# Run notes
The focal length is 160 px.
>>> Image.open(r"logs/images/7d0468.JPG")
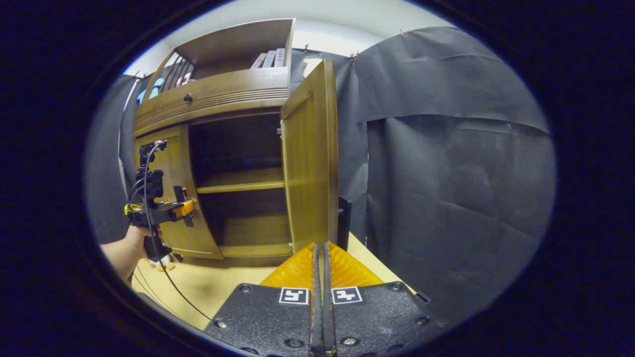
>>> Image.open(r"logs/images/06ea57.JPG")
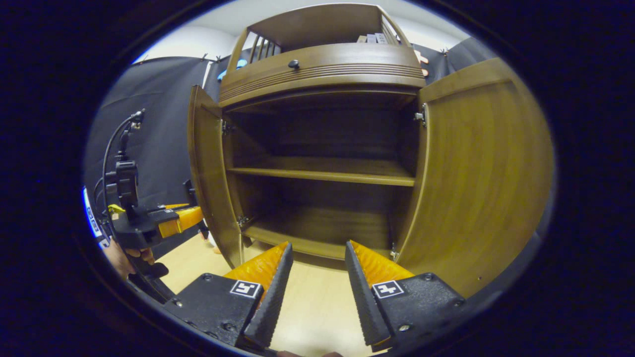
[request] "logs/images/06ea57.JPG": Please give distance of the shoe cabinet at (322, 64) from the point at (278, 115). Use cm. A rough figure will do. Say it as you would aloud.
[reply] forty centimetres
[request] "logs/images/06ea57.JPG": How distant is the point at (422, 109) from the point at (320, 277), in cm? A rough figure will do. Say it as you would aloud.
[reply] sixty-two centimetres
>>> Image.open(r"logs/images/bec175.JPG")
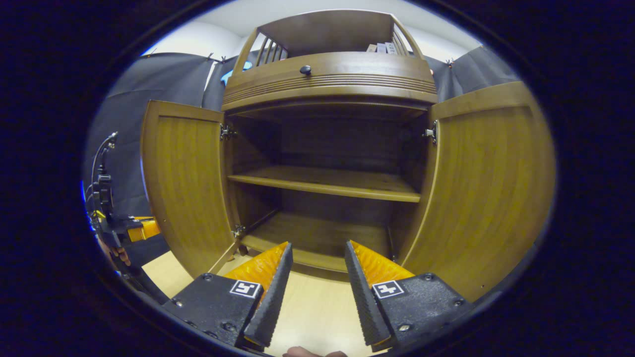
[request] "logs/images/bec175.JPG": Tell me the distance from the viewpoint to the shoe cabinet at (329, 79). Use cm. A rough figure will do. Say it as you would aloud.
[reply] twenty-six centimetres
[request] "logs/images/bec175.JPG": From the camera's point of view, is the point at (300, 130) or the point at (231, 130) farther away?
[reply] the point at (300, 130)
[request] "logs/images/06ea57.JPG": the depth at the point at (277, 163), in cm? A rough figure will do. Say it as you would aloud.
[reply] forty-nine centimetres
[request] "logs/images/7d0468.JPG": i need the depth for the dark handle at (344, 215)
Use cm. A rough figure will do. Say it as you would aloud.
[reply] forty-nine centimetres
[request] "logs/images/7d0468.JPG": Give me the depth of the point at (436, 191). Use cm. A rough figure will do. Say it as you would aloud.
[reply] fifty-three centimetres
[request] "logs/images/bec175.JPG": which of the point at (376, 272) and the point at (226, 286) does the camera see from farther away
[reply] the point at (376, 272)
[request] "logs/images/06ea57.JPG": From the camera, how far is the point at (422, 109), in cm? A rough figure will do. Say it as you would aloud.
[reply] twenty-two centimetres
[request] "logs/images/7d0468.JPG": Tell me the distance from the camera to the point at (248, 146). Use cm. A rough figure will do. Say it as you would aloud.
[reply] sixty centimetres
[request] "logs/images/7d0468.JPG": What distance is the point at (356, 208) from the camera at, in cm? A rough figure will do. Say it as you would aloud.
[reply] one hundred sixteen centimetres
